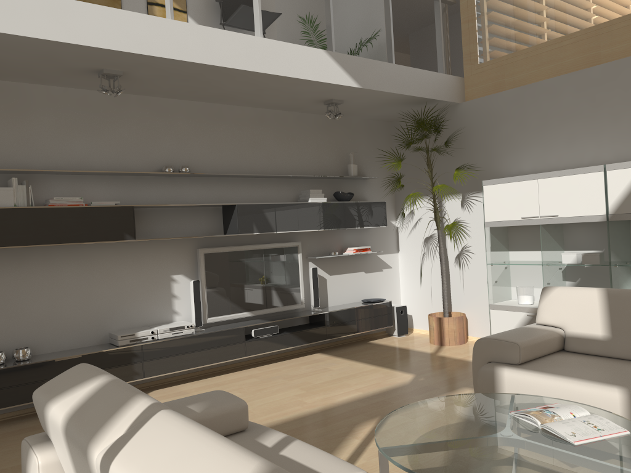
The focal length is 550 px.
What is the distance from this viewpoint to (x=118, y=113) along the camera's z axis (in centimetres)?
495

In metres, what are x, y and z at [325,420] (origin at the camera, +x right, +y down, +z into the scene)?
(0.07, 1.30, 3.86)

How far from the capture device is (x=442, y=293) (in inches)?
257

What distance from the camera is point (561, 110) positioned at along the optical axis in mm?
5265

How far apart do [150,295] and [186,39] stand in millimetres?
2305

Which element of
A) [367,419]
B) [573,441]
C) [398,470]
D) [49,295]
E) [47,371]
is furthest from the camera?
[49,295]

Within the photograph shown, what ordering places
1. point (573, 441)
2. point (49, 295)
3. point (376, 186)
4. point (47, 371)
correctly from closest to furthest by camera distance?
point (573, 441) < point (47, 371) < point (49, 295) < point (376, 186)

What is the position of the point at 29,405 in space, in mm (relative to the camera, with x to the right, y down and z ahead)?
(-2328, 1376, 4445)

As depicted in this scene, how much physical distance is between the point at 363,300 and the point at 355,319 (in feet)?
1.56

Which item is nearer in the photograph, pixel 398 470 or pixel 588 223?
pixel 398 470

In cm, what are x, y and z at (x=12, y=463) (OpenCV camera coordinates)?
(-190, 142, 341)

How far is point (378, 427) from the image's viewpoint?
2647 millimetres

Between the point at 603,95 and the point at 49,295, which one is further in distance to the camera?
the point at 603,95

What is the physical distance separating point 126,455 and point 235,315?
13.6 feet

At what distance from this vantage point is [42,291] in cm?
453

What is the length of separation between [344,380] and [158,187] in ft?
8.16

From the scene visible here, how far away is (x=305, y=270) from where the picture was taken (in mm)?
6167

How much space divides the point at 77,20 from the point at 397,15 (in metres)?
7.98

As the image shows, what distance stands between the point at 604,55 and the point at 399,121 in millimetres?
2500

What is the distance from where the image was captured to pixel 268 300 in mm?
5755

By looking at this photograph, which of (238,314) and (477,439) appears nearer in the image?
(477,439)

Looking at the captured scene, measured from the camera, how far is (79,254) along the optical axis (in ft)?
15.5

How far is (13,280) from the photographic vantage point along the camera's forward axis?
14.4 feet
